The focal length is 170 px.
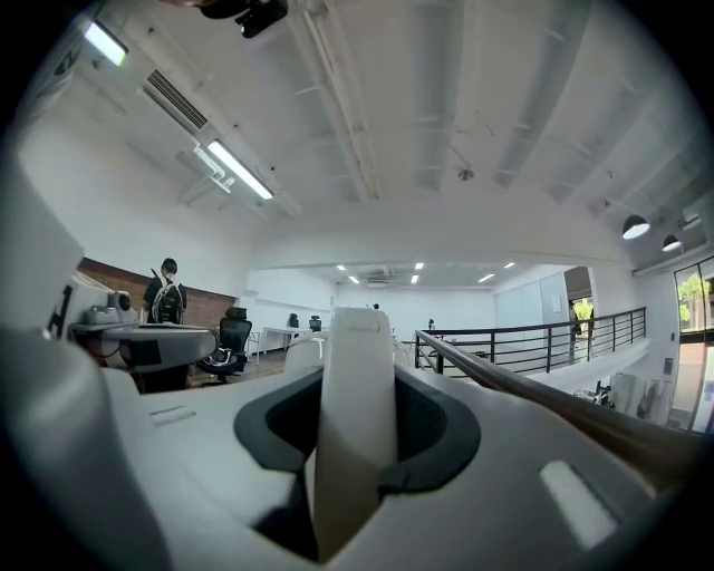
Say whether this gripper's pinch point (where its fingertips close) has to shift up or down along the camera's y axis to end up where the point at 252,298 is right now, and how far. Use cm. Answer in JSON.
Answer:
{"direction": "down", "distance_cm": 25.0}

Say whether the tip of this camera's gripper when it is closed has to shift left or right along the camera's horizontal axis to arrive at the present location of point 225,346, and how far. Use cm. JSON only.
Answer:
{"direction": "left", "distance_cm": 174.3}

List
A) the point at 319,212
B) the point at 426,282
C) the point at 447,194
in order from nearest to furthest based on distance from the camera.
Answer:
the point at 447,194 < the point at 319,212 < the point at 426,282

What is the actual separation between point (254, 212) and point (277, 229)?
1.926 feet

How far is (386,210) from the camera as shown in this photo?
109.62 inches

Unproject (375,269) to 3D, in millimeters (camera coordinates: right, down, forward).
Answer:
(518, -507, 5336)

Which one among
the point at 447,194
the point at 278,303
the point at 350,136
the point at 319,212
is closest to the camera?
the point at 350,136

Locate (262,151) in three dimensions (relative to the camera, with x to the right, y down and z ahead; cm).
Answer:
(-134.8, -187.3, 177.1)

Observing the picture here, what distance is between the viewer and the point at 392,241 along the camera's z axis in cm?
266.0

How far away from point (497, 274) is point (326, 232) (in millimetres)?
5280

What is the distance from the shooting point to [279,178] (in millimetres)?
2310

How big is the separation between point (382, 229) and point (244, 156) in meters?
2.37

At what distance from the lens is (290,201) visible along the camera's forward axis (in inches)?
107.31

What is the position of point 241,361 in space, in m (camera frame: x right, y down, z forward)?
(-1.457, 0.952, 1.713)

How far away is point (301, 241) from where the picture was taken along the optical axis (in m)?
3.10

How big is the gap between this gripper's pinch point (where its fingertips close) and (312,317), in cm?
588.1

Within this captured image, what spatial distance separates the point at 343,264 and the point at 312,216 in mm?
1232

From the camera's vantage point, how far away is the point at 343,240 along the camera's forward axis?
287.7 centimetres

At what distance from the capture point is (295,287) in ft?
16.01

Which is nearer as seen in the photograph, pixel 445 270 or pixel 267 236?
pixel 267 236

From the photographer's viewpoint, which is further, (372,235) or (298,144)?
(372,235)

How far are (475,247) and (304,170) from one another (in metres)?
2.96

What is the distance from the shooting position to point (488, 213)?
2349mm

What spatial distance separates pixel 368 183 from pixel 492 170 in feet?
7.05

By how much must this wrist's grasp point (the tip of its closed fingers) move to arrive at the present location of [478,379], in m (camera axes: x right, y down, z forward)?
(0.383, 0.247, 0.316)

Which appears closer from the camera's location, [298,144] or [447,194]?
[298,144]

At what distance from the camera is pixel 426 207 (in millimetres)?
2622
